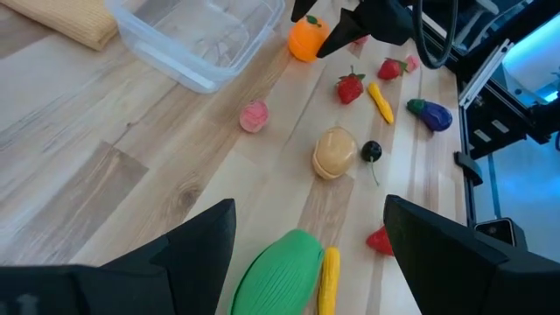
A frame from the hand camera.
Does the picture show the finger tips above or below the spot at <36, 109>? Below
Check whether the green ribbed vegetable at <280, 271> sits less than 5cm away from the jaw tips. No
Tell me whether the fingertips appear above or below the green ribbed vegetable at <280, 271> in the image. Above
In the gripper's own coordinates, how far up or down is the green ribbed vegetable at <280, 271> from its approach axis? 8.0cm down
